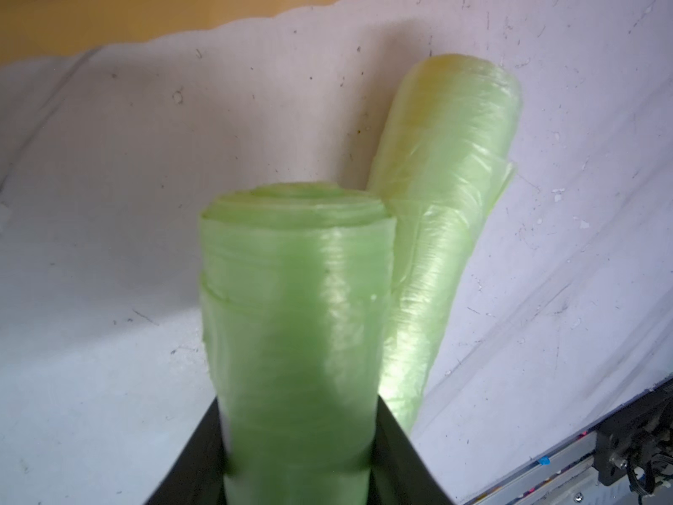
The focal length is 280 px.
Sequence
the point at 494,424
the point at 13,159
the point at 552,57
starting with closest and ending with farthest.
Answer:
the point at 13,159
the point at 552,57
the point at 494,424

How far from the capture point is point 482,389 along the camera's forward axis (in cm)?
20.4

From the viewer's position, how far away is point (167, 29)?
96 mm

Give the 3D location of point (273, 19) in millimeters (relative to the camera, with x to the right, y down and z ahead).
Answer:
(-25, -85, 107)

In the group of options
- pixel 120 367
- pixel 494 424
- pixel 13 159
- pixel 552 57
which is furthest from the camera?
pixel 494 424

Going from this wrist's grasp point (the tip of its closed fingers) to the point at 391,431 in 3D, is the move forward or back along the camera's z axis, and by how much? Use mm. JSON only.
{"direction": "back", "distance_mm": 19}

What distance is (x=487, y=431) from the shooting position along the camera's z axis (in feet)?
0.714

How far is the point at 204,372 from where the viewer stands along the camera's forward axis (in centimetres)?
13.1

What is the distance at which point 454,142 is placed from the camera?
4.19 inches

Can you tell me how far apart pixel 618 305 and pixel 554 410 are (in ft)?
0.302

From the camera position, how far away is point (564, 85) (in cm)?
16.8

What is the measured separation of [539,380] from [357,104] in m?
0.230

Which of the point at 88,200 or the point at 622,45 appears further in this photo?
the point at 622,45

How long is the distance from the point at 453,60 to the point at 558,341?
0.210 metres

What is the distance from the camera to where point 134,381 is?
0.395 feet

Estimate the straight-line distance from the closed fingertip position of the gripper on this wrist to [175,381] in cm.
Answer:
7.5

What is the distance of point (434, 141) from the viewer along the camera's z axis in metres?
0.107

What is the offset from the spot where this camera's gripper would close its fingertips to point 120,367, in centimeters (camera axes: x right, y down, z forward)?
(-8.7, -0.2, 2.1)

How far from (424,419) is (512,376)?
0.073 m

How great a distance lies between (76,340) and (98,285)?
0.080 ft

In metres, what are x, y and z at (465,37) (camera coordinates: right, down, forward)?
(0.061, -0.096, 0.139)

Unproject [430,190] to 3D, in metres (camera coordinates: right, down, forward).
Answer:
(0.034, -0.022, 0.107)

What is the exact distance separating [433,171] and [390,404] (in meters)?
0.085

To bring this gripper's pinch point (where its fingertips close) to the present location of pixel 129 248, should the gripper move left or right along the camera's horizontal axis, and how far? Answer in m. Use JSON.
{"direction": "left", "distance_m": 0.076}

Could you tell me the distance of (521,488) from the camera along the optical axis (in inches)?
10.17

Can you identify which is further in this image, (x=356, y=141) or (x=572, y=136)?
(x=572, y=136)

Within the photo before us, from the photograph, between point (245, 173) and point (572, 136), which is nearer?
point (245, 173)
